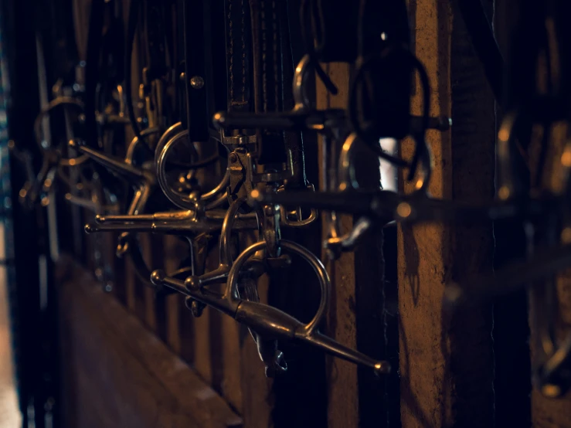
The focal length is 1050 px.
Operator: From this photo, how wide is the metal ring at 304,256? Round it. Tell me briefly.
Robot: Best guess: 0.07 m.
Operator: i need the depth for the metal ring at 304,256
Round it. Tell me briefly.
Robot: Maybe 0.72 m.
